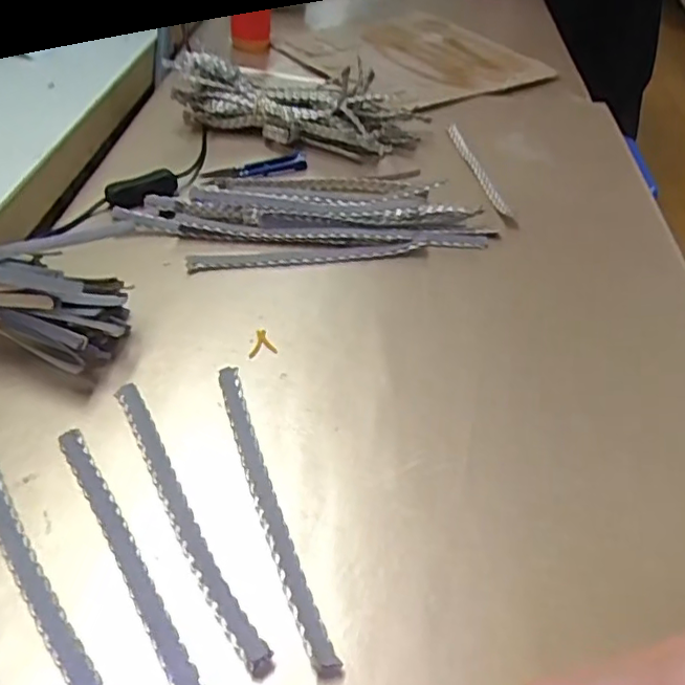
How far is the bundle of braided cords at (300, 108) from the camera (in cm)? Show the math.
Opposite edges: (172, 96), (429, 119)
True span ≈ 26.3 cm
Span in the image = √((429 − 172)² + (119 − 96)²) = 258 px
Focal length ≈ 630 px
Depth = focal length × true span ÷ span in the image = 630 × 26.3 ÷ 258 = 64.2 cm
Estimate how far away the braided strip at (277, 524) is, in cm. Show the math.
Opposite edges: (221, 370), (332, 679)
True span ≈ 17.8 cm
Span in the image = √((332 − 221)² + (679 − 370)²) = 328 px
Depth = focal length × true span ÷ span in the image = 630 × 17.8 ÷ 328 = 34.2 cm
